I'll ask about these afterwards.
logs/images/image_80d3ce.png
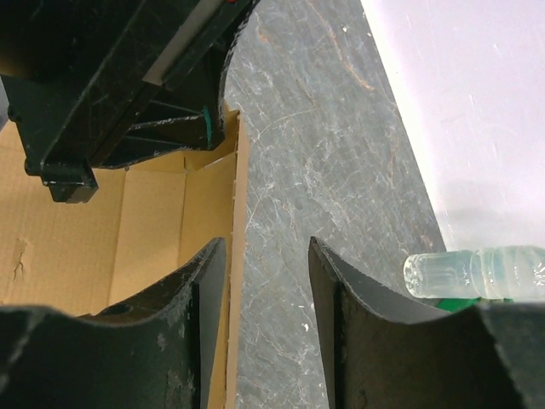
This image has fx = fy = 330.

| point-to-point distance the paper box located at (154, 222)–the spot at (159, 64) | 23 centimetres. |
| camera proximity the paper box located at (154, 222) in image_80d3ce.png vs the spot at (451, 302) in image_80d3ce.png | The paper box located at (154, 222) in image_80d3ce.png. |
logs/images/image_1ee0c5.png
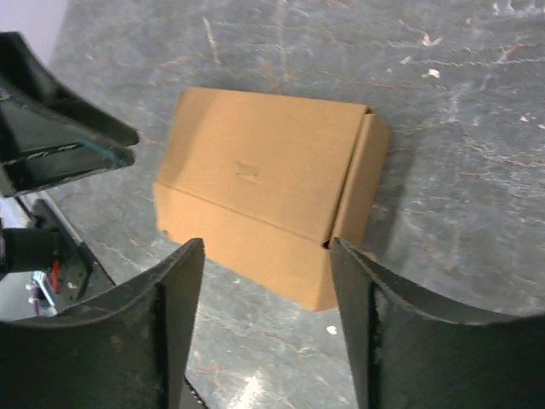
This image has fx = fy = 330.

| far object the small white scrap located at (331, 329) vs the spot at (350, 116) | The small white scrap located at (331, 329). |
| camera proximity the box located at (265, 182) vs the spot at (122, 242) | The box located at (265, 182). |
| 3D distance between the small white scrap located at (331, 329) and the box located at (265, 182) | 13 centimetres. |
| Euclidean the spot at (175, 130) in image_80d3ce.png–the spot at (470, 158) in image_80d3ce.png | 55 centimetres. |
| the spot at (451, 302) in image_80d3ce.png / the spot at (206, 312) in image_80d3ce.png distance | 52 centimetres. |
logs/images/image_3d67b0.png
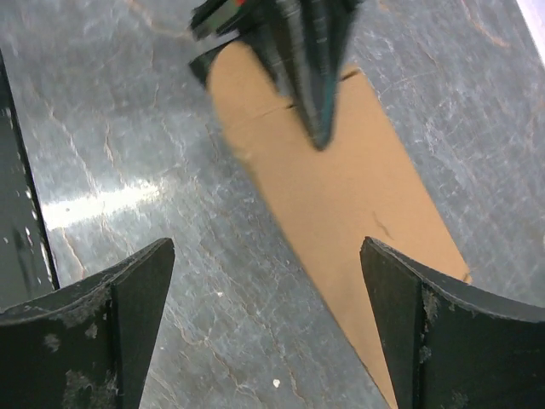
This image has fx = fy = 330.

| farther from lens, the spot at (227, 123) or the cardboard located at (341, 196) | The cardboard located at (341, 196). |
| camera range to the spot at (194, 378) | 29 centimetres. |
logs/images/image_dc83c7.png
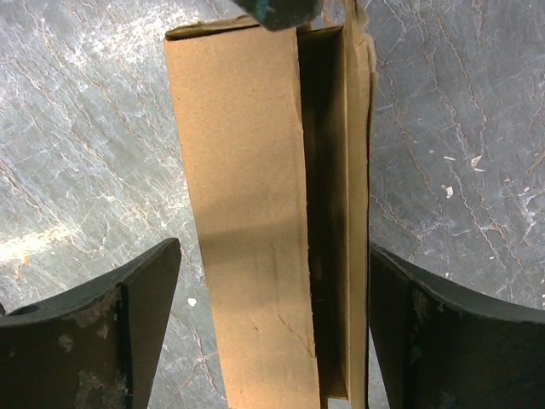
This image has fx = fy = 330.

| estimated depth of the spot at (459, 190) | 22 centimetres. |
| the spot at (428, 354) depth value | 8 centimetres. |
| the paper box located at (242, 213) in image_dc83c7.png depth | 13 centimetres. |
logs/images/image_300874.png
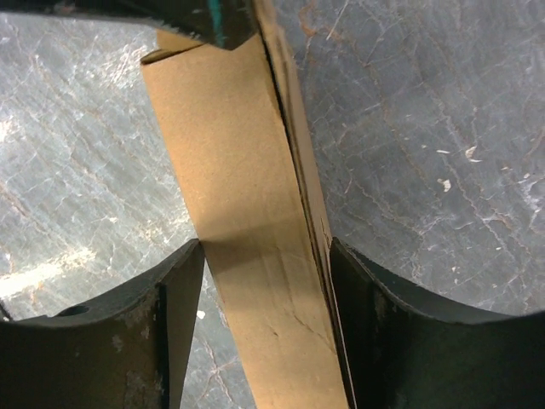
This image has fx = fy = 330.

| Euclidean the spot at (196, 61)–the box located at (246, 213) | 6 centimetres. |
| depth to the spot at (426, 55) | 20 centimetres. |
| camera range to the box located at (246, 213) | 13 centimetres. |
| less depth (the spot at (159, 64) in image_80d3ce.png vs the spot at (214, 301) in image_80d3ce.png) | The spot at (159, 64) in image_80d3ce.png. |
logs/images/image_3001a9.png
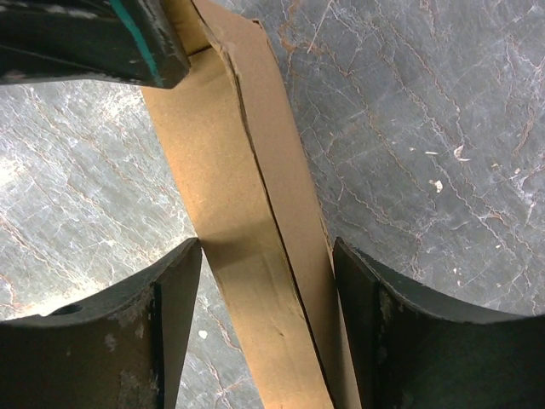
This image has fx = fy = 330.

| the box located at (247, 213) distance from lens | 13 centimetres. |
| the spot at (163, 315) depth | 10 centimetres. |
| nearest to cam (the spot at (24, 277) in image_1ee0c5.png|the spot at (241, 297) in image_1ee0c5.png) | The spot at (241, 297) in image_1ee0c5.png. |
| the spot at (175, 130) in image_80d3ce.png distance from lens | 15 centimetres. |
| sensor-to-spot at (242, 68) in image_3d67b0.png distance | 17 centimetres. |
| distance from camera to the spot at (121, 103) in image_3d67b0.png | 32 centimetres. |
